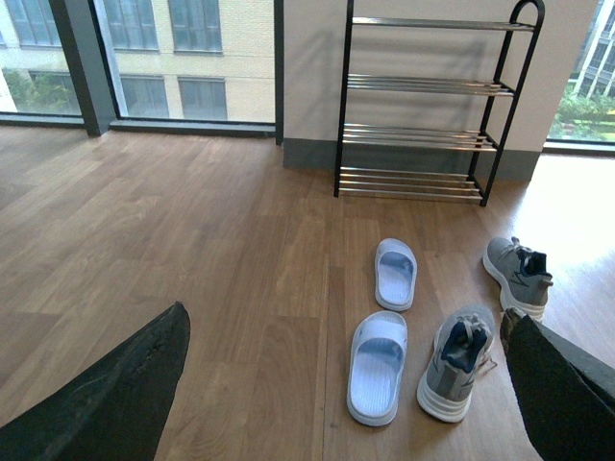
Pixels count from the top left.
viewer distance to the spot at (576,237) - 109.0 cm
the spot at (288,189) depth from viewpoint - 131.5 cm
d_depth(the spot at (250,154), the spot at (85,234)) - 51.9 cm
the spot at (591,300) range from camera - 87.1 cm
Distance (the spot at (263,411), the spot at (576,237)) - 100.0 cm
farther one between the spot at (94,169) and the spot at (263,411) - the spot at (94,169)
